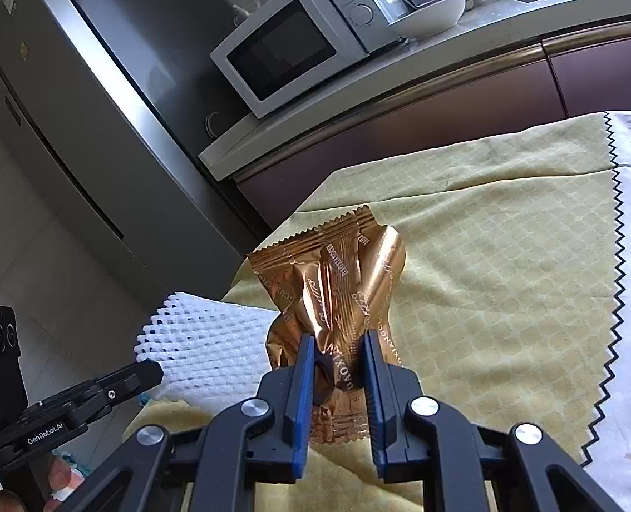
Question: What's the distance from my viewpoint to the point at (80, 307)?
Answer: 1231mm

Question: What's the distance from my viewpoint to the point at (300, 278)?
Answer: 136mm

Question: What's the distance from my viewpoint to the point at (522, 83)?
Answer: 401mm

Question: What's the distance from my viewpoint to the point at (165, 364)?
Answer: 208mm

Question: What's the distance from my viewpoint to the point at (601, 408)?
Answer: 94mm

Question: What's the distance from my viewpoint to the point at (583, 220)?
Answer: 163mm

